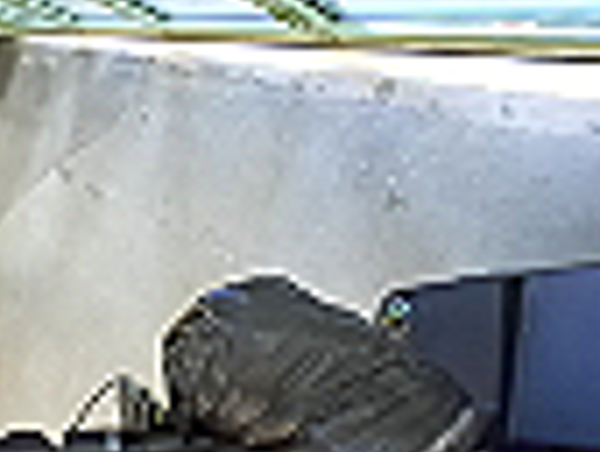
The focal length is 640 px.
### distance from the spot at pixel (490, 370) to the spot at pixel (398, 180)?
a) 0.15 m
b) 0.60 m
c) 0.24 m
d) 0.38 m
b

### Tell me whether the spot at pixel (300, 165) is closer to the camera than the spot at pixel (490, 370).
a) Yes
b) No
b

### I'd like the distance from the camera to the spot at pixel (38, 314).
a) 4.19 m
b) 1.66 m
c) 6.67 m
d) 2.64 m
d

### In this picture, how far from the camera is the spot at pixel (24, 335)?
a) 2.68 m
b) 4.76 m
a

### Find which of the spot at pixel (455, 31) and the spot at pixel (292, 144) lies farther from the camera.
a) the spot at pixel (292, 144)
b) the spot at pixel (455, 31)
a

